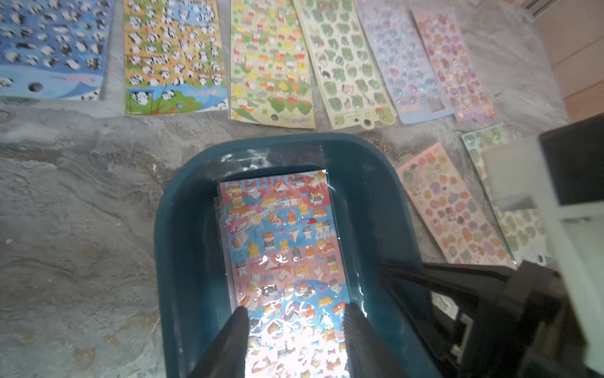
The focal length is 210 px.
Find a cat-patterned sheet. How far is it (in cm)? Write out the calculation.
Location: (284, 259)
Edges: (233, 288), (343, 269)
Span in the image = sqrt((343 - 233)**2 + (288 - 269)**2) = 112 px
Real span ~ 9.4 cm
Depth = focal length * real span / span in the image = 210 * 9.4 / 112 = 17.6 cm
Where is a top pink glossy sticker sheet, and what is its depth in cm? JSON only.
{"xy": [470, 100], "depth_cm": 32.3}
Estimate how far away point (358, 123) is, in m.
0.26
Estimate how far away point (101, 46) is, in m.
0.21
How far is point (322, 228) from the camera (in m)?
0.19
